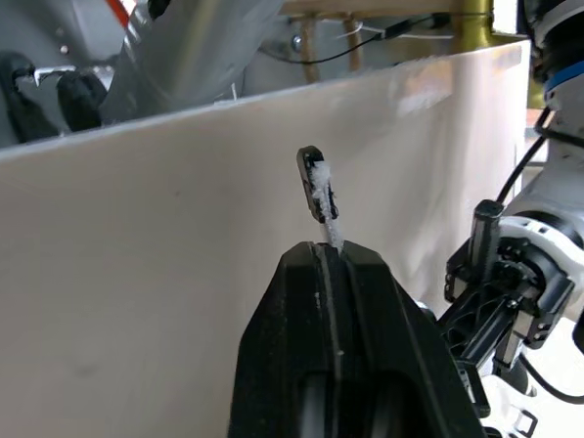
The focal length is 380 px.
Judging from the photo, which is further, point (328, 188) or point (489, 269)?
point (489, 269)

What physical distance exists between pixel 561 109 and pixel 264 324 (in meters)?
0.254

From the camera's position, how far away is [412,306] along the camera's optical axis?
69 millimetres

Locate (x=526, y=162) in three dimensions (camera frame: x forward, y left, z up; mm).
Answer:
(273, -169, 41)

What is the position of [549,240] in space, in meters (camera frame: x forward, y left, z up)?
(0.192, -0.131, -0.011)

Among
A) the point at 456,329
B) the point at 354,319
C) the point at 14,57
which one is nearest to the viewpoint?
the point at 354,319

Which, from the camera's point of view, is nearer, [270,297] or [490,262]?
[270,297]

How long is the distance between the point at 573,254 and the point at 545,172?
7.6cm

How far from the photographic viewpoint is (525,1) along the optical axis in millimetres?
262

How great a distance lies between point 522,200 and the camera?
24.1 cm

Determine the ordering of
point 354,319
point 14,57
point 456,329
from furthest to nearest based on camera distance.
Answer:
point 14,57, point 456,329, point 354,319

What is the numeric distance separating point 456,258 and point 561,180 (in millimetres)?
83

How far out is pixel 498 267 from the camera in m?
0.199

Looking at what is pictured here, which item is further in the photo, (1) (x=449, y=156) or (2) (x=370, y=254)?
(1) (x=449, y=156)

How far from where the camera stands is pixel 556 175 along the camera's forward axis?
9.25 inches

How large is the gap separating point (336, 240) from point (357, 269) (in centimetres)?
1.4

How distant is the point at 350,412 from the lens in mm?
61

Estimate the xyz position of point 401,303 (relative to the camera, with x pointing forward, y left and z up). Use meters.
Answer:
(0.068, -0.019, -0.015)

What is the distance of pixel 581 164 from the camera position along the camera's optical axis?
22.5cm

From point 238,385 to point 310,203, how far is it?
47mm

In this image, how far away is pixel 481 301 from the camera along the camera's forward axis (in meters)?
0.195

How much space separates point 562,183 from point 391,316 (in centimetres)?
22.5

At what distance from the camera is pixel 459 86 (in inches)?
11.96
